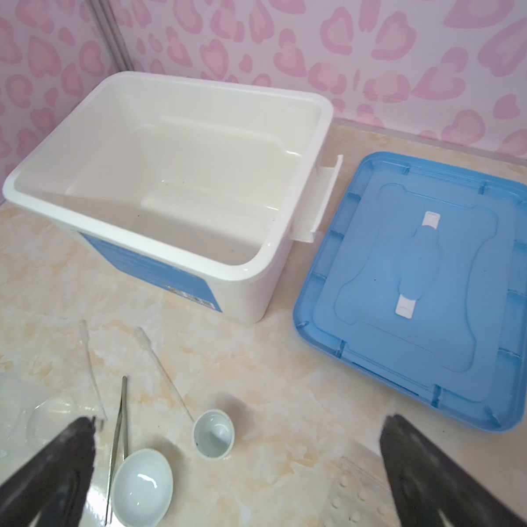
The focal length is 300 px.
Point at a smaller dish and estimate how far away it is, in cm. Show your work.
Position in the image: (143, 484)
Edge pixels: (112, 487), (172, 487)
Apparent span = 172 - 112 = 60 px
True span ~ 6.4 cm
Depth = focal length * true span / apparent span = 300 * 6.4 / 60 = 32.0 cm
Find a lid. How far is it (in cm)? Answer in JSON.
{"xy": [416, 304], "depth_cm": 36.7}
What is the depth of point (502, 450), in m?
0.29
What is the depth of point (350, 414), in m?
0.33
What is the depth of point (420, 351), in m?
0.34
